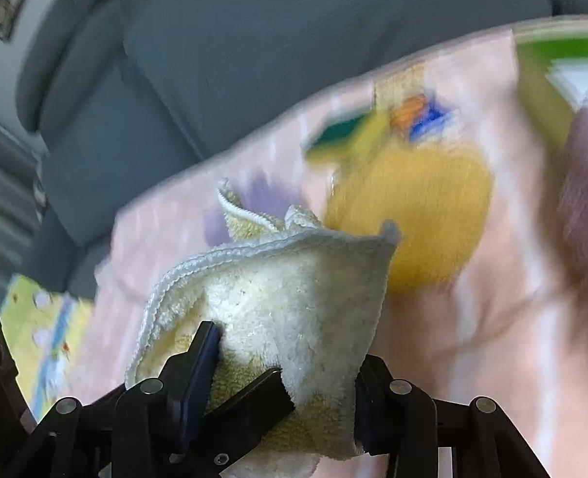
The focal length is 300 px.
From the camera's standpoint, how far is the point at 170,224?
1.550ft

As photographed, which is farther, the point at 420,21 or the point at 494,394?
the point at 420,21

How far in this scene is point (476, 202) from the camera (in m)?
0.140

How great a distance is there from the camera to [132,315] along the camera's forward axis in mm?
385

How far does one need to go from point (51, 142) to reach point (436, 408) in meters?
1.167

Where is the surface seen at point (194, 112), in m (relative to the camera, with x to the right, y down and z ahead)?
(-0.167, -0.219, 0.465)

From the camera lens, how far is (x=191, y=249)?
0.388m

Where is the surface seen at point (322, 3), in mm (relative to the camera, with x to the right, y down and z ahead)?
(43, -305, 302)

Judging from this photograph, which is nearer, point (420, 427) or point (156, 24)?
point (420, 427)

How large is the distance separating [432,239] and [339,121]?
19.9 cm

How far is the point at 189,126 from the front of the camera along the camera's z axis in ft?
1.592

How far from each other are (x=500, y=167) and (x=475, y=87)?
115 millimetres

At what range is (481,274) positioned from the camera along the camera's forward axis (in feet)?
0.538

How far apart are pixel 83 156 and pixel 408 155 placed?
2.413ft

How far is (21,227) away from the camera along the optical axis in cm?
98.0

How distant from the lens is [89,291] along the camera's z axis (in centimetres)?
61.9

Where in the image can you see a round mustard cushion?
(417, 212)

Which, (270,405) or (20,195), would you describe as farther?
(20,195)
